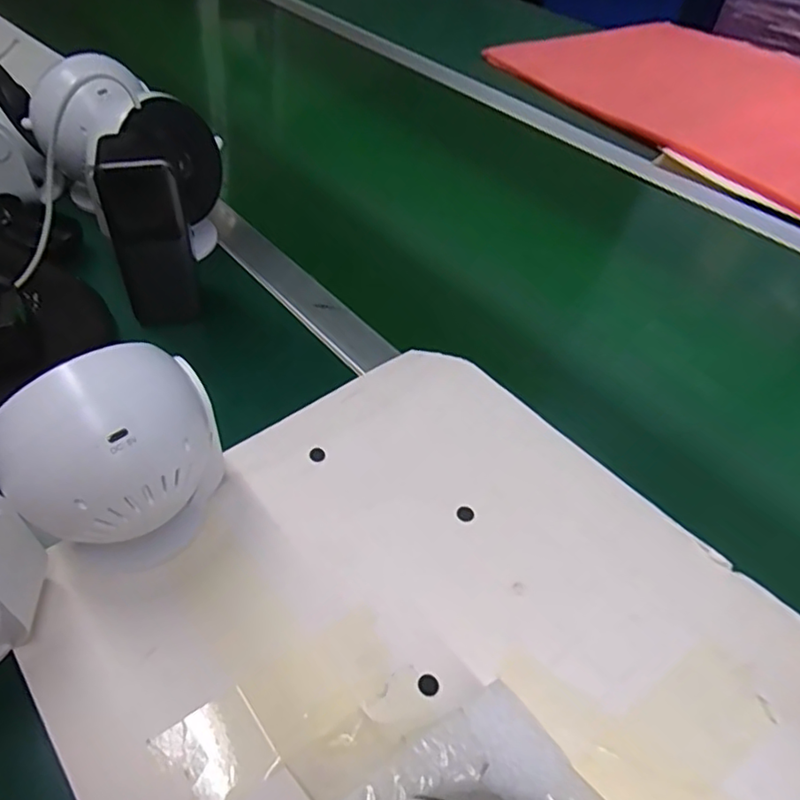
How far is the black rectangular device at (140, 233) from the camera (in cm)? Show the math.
Endpoints: (129, 161), (173, 325)
True span ≈ 12.4 cm
Span in the image = √((173 - 129)² + (325 - 161)²) = 170 px
Focal length ≈ 600 px
Depth = focal length × true span / span in the image = 600 × 12.4 / 170 = 43.8 cm
